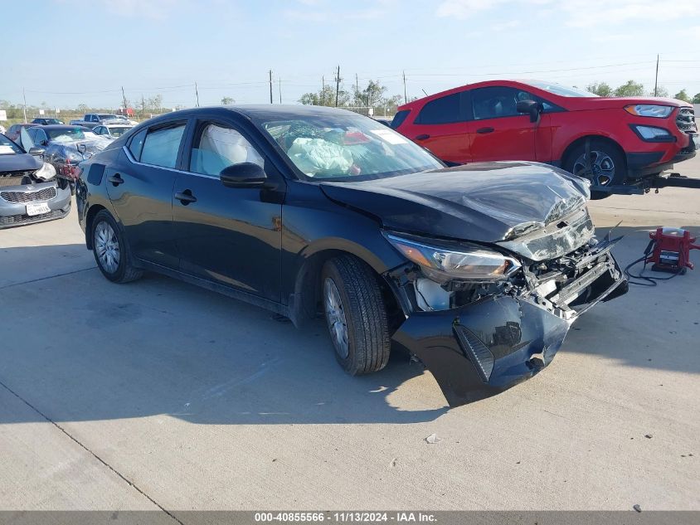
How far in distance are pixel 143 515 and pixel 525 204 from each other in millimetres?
2568

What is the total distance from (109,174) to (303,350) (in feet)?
9.01

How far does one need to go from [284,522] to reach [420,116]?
745 cm

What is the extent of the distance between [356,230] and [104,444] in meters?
1.76

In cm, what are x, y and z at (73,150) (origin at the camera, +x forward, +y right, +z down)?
(1336, -598, -242)

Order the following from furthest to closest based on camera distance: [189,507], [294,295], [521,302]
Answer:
[294,295]
[521,302]
[189,507]

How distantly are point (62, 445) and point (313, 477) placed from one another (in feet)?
4.48

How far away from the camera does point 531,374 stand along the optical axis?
3186mm

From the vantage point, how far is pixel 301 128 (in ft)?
14.8

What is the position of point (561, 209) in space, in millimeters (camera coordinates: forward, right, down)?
(3798, 1302, -326)

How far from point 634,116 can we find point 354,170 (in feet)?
14.9

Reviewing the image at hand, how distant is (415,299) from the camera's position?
130 inches

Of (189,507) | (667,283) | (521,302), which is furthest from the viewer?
(667,283)

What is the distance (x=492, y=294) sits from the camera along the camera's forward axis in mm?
3221

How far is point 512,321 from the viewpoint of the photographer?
3.15 meters

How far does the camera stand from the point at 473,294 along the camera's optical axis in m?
3.27

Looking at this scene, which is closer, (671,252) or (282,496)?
(282,496)

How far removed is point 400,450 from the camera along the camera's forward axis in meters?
3.08

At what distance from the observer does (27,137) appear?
15.8 metres

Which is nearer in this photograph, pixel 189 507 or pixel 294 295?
pixel 189 507

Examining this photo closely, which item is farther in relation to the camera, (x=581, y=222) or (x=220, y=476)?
(x=581, y=222)

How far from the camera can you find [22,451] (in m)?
3.17

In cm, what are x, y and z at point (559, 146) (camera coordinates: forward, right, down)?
(783, 265, -147)
